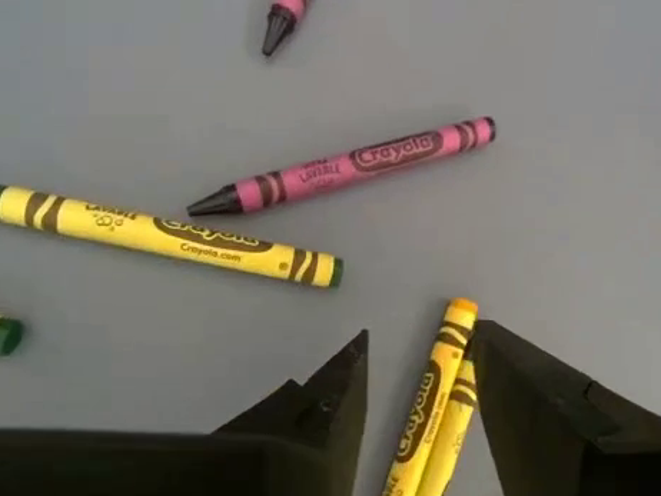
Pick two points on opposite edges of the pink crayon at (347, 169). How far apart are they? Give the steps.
Physical span: about 9.2 cm
Endpoints: (188, 212), (495, 130)
Span in pixels = sqrt((495 - 188)^2 + (212 - 130)^2) = 318 px
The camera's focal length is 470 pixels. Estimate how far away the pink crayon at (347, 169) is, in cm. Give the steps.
Depth = focal length * physical span / span in pixels = 470 * 9.2 / 318 = 13.6 cm
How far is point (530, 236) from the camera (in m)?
0.150
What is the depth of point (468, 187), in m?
0.145
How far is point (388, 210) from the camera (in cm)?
13.6
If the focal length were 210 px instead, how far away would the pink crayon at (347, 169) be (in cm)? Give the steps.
Depth = focal length * physical span / span in pixels = 210 * 9.2 / 318 = 6.1 cm
